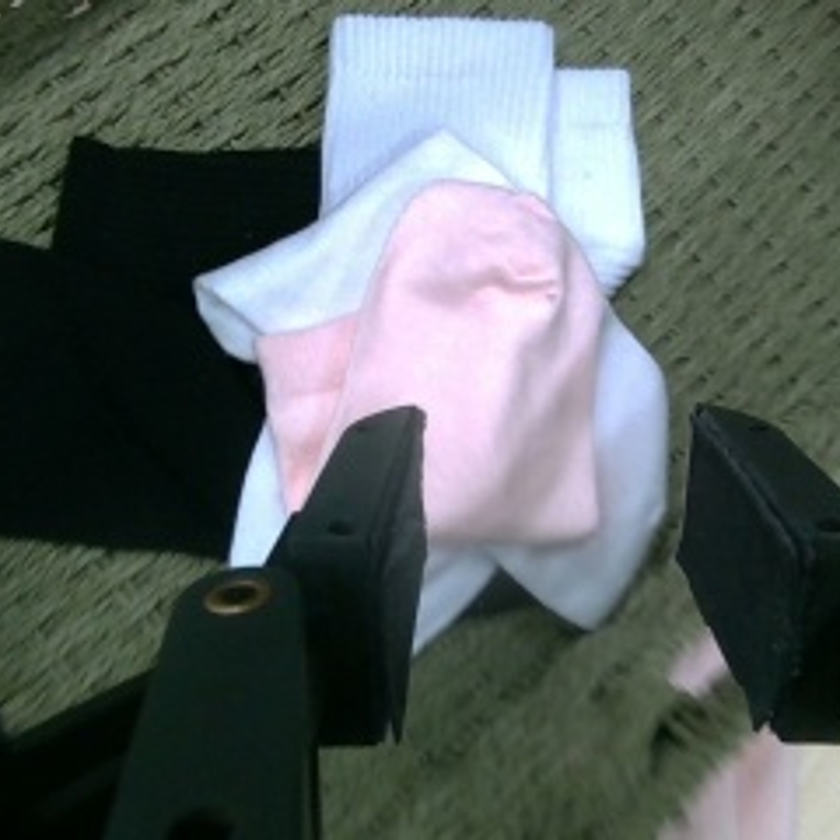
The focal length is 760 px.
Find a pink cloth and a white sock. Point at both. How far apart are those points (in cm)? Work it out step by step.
Pink cloth: pixel (470, 341), depth ≈ 19.7 cm
White sock: pixel (593, 152), depth ≈ 24.8 cm
Difference in the image plane ≈ 7.8 cm
Depth difference = 24.8 - 19.7 = 5.1 cm
Total distance = √(difference in the image plane² + depth difference²) = √(7.8² + 5.1²) = 9.3 cm
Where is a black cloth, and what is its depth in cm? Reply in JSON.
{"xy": [15, 397], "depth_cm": 20.7}
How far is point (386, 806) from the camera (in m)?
0.22
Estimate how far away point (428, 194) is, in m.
0.21
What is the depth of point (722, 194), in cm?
26.2
